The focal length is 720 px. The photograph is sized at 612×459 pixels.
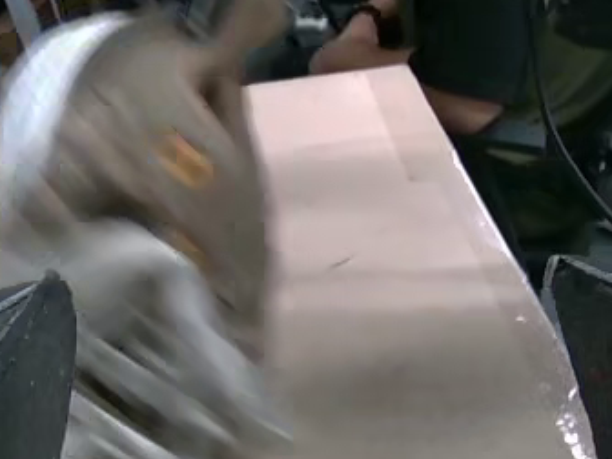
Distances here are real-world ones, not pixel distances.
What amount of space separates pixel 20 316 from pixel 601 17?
38.2 centimetres

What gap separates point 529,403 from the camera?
363mm

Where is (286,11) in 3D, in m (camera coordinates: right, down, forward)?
(-0.007, -0.078, 0.260)

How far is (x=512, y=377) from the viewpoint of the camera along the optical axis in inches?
14.87

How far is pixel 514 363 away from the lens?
1.267 ft

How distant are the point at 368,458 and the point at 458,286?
13.8 cm

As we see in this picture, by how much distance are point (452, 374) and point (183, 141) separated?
227 millimetres

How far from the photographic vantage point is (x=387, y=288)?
443 millimetres

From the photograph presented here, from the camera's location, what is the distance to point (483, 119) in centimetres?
93.3

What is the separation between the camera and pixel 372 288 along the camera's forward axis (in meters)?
0.44

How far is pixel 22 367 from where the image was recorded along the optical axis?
7.6cm

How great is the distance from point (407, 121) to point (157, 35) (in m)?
0.41

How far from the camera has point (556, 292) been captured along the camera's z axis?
0.342 feet

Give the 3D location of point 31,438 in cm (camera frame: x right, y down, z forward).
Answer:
(-3.1, 2.3, 7.8)

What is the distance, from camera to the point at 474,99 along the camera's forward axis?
3.023ft

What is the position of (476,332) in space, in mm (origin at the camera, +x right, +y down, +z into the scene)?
(94, 57, 407)
